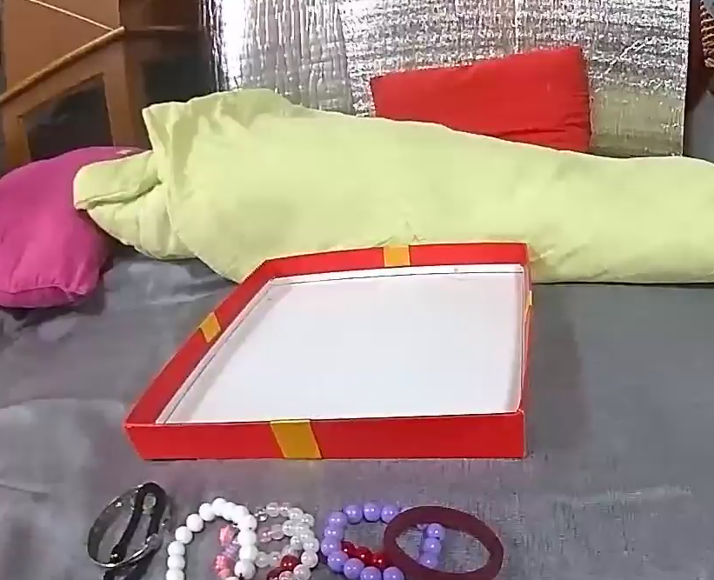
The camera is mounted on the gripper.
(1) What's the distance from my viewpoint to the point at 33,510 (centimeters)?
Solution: roughly 30.5 centimeters
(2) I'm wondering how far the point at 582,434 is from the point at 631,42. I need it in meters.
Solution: roughly 0.913 meters
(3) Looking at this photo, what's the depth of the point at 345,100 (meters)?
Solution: roughly 1.100 meters
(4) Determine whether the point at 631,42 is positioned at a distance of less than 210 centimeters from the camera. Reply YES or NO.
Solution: YES
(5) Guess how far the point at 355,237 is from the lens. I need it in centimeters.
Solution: roughly 53.9 centimeters
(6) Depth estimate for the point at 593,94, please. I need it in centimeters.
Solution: roughly 93.4 centimeters
